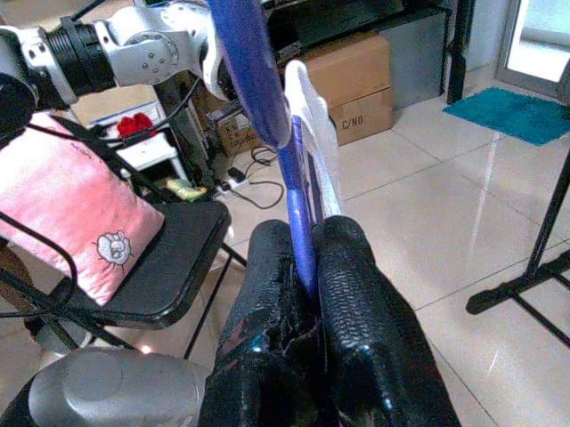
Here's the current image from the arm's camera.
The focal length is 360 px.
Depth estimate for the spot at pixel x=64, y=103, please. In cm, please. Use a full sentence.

The estimated depth of the spot at pixel x=64, y=103 from the camera is 29.9cm.

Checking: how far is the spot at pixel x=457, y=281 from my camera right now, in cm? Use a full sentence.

Seen from the camera, the spot at pixel x=457, y=281 lies at a depth of 103.3cm.

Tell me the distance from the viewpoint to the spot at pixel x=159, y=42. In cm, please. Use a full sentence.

In this image, the depth of the spot at pixel x=159, y=42 is roughly 30.0cm.

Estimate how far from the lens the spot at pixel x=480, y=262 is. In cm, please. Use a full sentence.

Along the camera's viewing axis, the spot at pixel x=480, y=262 is 105.9cm out.

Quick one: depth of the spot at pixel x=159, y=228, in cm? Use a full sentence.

The camera's distance to the spot at pixel x=159, y=228 comes out to 90.0cm.

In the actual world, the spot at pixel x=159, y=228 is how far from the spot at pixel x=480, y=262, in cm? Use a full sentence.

Measured in 3D, the distance from the spot at pixel x=159, y=228 to the spot at pixel x=480, y=262 is 90.9cm.

